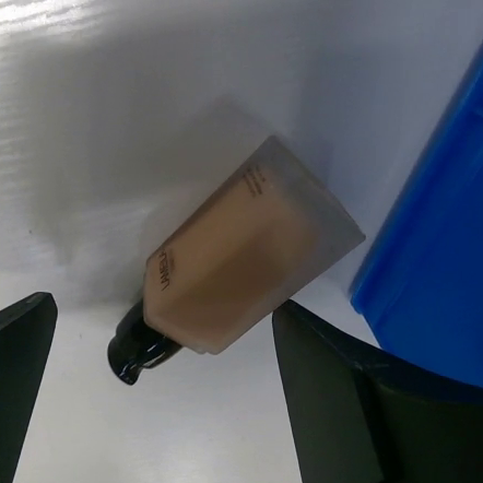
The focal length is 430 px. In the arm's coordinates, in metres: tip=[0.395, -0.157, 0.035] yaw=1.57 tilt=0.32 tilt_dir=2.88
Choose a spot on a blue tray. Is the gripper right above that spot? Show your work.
Blue tray: at (442, 285)
Spot straight below the gripper: (160, 305)
Gap right in the picture ≈ 0.088 m
Gap up in the picture ≈ 0.016 m
Picture right, in the arm's axes = (cos(yaw), sin(yaw)) = (cos(1.57), sin(1.57)) = (0.001, 1.000)
Picture up, in the arm's axes = (-sin(yaw), cos(yaw)) = (-1.000, 0.001)
Move = gap right · picture right + gap up · picture up = 0.088 · (0.001, 1.000) + 0.016 · (-1.000, 0.001) = (-0.016, 0.088) m
Target = tip + move = (0.395, -0.157) + (-0.016, 0.088) = (0.379, -0.069) m
Distance to move = √((-0.016)² + 0.088²) = 0.089 m
Lined up (within 0.02 m)? 0.089 ≥ 0.02, so no
